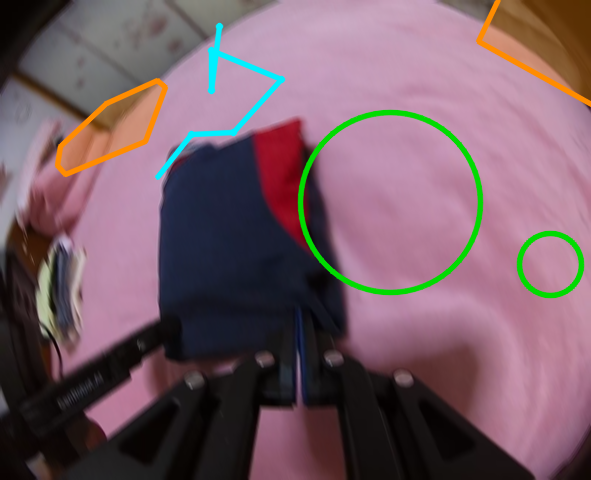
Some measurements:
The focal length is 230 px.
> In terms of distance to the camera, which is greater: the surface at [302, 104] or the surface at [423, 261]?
the surface at [302, 104]
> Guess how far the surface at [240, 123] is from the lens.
25.8 cm
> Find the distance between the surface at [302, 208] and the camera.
14.9 cm
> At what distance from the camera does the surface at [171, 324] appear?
13.4 cm
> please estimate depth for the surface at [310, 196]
16.1 cm
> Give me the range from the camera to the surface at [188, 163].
19.1 cm
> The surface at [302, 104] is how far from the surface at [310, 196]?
13.5 cm
